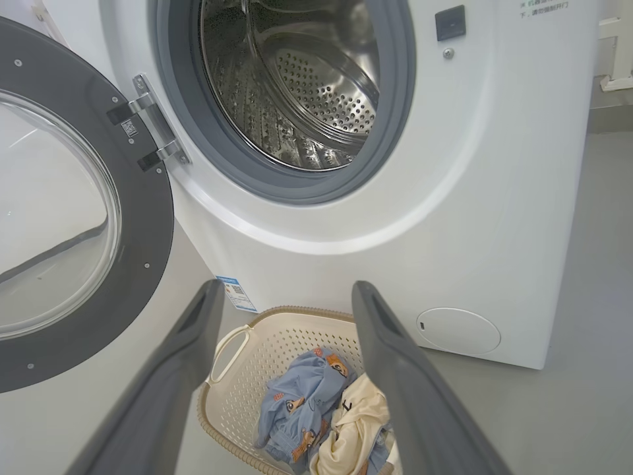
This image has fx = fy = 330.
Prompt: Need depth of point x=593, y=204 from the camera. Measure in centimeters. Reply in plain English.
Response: In this image, the depth of point x=593, y=204 is roughly 74.1 cm.

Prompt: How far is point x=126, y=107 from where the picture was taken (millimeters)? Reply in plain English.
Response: The depth of point x=126, y=107 is 445 mm.

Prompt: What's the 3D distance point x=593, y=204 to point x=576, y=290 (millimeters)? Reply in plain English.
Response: The straight-line distance between point x=593, y=204 and point x=576, y=290 is 265 mm.

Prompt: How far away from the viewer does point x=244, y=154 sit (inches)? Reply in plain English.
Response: Point x=244, y=154 has a depth from the camera of 20.7 in.

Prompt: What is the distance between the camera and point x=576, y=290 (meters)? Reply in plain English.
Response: The distance between the lens and point x=576, y=290 is 0.583 m.

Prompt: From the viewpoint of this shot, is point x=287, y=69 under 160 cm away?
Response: Yes

